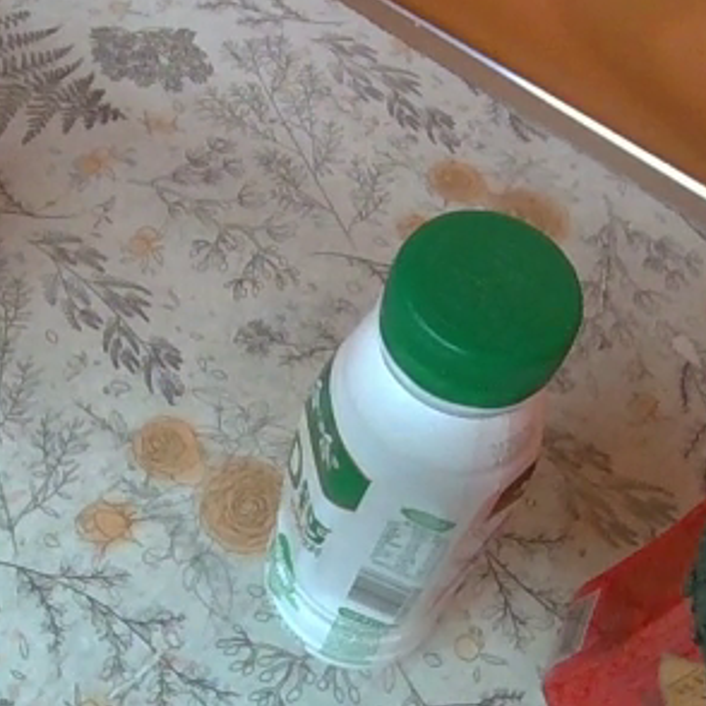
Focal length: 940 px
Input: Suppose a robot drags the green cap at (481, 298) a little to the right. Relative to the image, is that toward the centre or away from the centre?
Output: Away from the centre.
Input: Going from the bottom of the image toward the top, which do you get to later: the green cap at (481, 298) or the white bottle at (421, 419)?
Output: The green cap.
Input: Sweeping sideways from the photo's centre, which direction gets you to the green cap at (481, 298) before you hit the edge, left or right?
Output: Right.
